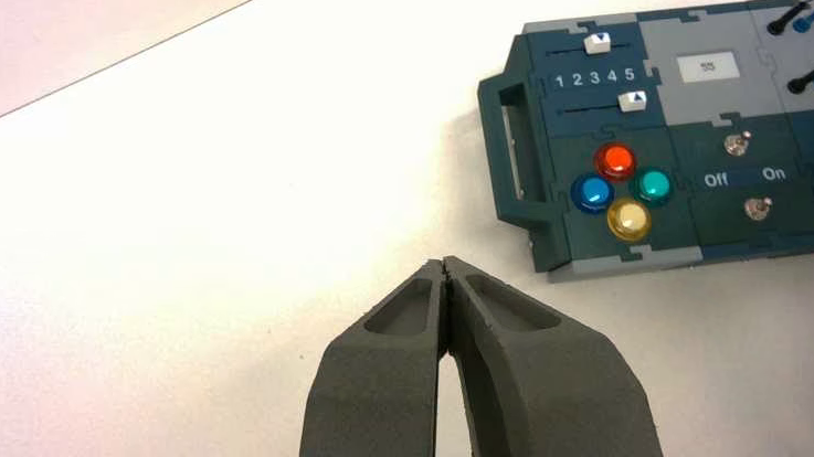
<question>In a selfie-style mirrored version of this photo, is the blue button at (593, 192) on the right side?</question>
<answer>No</answer>
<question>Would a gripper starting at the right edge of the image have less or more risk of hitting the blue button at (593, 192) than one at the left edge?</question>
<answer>More</answer>
